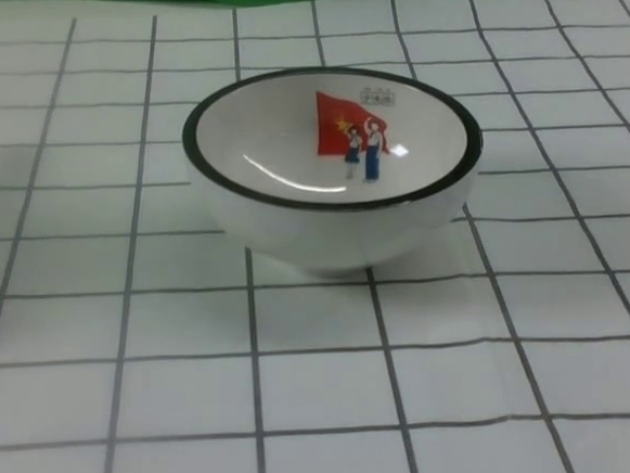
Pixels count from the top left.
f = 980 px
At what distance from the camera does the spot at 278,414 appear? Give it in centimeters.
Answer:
32.6 cm
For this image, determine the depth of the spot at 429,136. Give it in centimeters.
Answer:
40.8 cm
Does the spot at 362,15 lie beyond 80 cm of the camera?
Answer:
no
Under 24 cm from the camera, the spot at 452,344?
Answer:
no
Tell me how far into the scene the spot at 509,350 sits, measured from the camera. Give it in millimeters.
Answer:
354 mm
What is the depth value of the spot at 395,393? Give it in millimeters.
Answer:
335 mm
